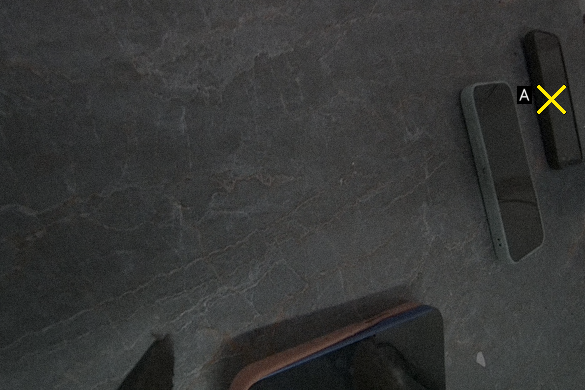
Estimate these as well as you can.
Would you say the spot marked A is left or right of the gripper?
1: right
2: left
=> 1
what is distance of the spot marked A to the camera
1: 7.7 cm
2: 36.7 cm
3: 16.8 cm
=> 2
